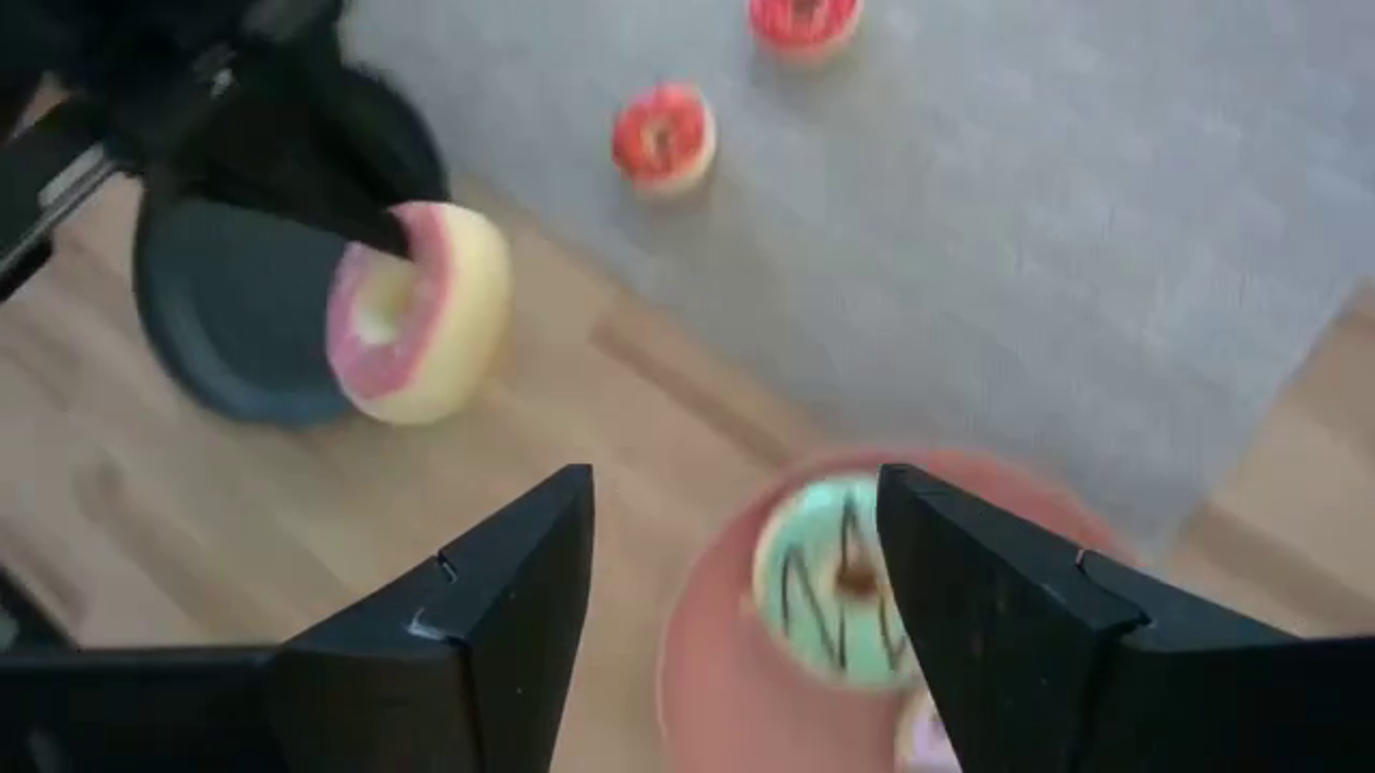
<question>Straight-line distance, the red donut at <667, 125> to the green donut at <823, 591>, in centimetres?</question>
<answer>21.1 cm</answer>
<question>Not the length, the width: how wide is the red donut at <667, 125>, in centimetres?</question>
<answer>4.7 cm</answer>
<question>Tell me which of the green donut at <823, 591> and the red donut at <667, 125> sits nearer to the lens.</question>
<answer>the green donut</answer>
